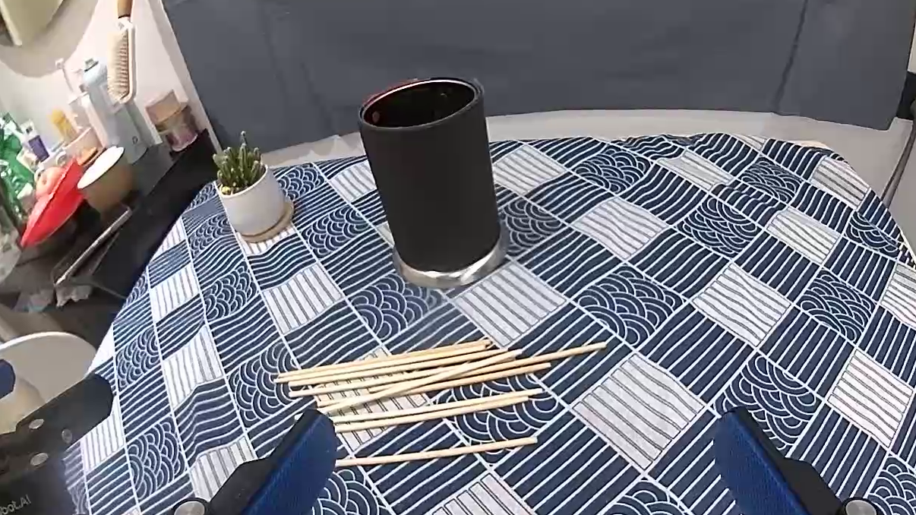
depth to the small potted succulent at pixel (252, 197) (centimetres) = 47.5
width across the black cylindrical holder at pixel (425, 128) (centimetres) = 9.6
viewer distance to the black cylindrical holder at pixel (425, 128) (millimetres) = 328
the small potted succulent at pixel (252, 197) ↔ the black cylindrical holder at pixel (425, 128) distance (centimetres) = 28.3
